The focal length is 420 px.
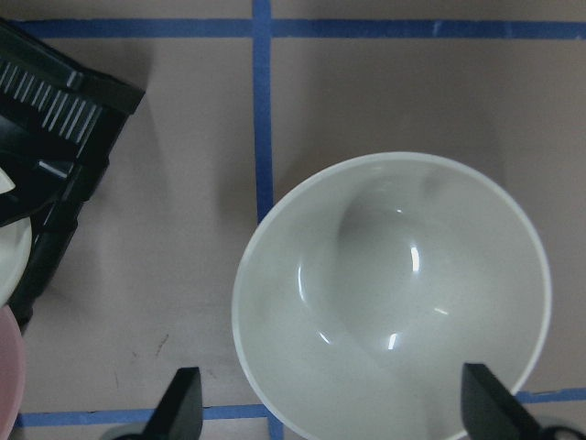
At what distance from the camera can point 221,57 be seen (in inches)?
9.21

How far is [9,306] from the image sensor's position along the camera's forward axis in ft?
0.73

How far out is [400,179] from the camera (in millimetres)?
237

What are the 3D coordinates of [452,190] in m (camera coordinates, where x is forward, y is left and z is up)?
(0.219, -0.081, 0.016)

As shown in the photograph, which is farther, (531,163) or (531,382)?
(531,382)

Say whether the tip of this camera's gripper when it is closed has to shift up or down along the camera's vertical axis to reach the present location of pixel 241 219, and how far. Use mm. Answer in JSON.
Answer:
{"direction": "up", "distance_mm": 59}

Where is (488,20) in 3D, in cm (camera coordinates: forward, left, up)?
(23.7, -10.8, 11.2)

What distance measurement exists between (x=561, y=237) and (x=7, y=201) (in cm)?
31.1

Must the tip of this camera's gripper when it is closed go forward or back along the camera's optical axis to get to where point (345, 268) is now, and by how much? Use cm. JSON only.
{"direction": "forward", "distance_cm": 10.4}

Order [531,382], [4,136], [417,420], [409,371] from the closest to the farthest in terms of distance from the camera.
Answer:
[4,136] → [417,420] → [409,371] → [531,382]

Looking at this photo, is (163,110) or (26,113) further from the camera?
(163,110)

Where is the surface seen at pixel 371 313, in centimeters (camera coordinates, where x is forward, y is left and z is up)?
(27.2, -4.9, -5.9)

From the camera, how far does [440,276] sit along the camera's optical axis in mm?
267

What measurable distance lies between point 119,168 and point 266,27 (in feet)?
0.38

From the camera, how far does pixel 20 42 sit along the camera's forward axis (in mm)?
166

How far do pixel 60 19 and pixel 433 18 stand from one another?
201 mm

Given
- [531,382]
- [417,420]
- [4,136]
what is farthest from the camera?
[531,382]

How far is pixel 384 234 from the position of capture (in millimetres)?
261

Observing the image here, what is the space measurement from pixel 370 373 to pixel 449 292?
2.72 inches

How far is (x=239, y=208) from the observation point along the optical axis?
252mm

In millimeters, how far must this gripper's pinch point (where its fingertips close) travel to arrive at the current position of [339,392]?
94

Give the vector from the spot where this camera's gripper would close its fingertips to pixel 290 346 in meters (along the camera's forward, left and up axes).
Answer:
(0.088, 0.015, -0.016)

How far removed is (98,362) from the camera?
0.27 m

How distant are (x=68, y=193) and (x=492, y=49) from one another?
0.807 ft

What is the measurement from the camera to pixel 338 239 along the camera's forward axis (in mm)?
260

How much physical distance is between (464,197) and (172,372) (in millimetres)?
205
